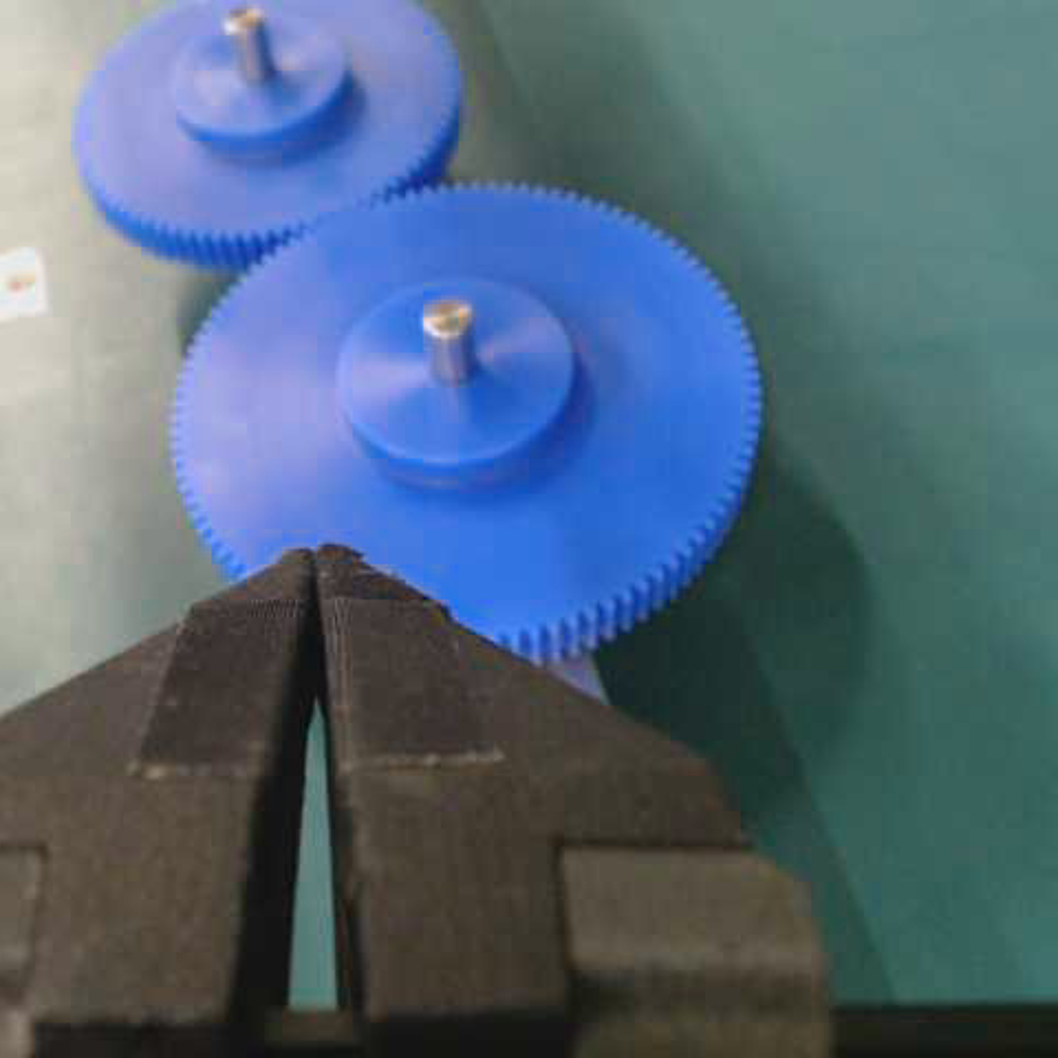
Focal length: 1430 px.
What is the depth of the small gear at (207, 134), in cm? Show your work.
Actual size: about 11.8 cm
Edge pixels: (73, 134), (457, 134)
Size in the image = 457 - 73 = 384 px
Depth = focal length * actual size / size in the image = 1430 * 11.8 / 384 = 43.9 cm
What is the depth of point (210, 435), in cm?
36.8
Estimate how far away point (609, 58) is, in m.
0.505
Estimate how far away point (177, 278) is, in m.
0.478
